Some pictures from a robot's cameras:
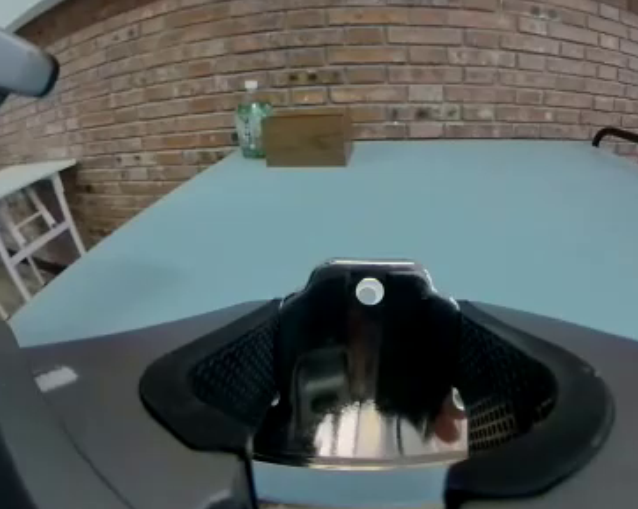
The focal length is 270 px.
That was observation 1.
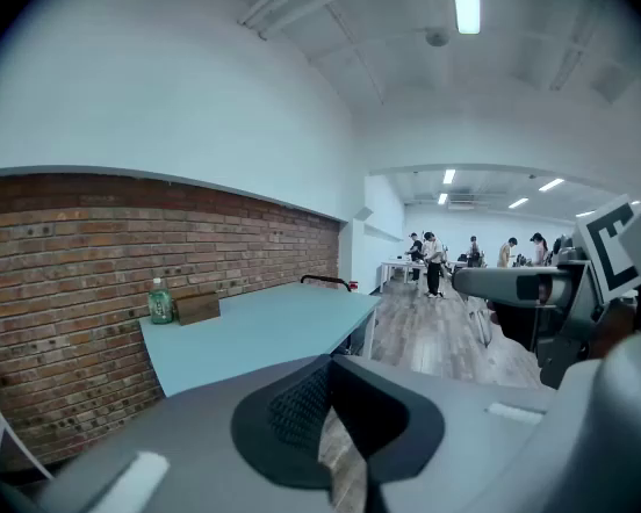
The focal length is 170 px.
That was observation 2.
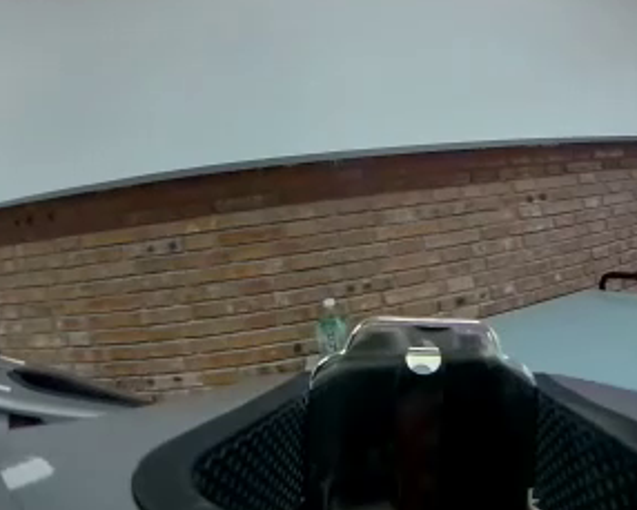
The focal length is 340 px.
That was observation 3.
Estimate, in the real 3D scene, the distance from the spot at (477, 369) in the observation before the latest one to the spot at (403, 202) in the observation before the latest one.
roughly 5.605 m
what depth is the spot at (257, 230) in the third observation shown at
That's 1.181 m.
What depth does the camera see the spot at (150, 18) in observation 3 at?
The camera is 1.072 m from the spot at (150, 18) in observation 3.
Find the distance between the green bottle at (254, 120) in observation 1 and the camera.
Depth: 0.586 m.
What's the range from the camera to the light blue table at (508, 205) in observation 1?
Somewhere near 0.341 m.
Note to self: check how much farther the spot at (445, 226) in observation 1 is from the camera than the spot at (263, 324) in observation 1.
It's 0.235 m farther away.
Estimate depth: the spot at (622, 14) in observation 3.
0.967 m or so.
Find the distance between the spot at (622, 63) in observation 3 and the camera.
Approximately 0.972 m.
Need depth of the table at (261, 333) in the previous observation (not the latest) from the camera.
Approximately 0.623 m.
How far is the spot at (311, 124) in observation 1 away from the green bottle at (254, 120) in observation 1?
0.166 m or so.
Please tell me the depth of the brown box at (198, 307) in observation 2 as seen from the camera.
0.667 m from the camera.
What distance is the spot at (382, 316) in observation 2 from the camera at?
About 2.477 m.
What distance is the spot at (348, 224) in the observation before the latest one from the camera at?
Depth: 2.202 m.
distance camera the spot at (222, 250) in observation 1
Around 0.339 m.
